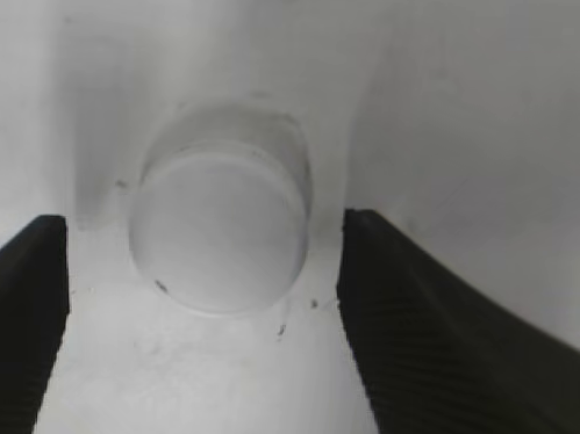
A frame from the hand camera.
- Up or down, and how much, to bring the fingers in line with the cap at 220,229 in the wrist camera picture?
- Looks like 0.005 metres up.
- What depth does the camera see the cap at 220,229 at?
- That's 0.122 metres.
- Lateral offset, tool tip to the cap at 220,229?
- It comes to 0.003 metres right.
